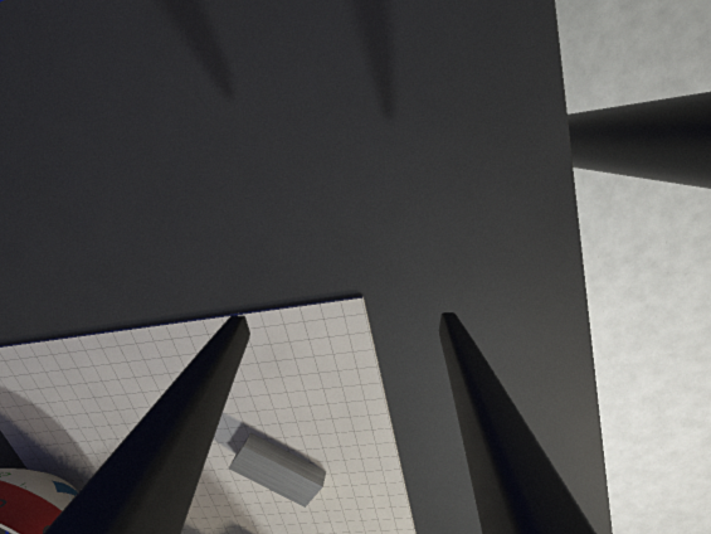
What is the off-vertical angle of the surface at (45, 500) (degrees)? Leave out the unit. 34
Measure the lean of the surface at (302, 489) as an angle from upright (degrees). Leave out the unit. 90
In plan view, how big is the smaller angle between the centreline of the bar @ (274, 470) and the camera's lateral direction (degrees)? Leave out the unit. 31
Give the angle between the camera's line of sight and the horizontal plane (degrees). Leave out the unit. 66
